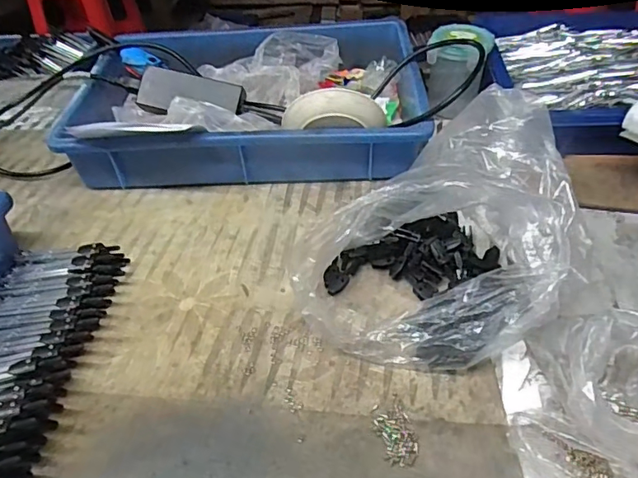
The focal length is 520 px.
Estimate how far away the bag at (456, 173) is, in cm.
46.9
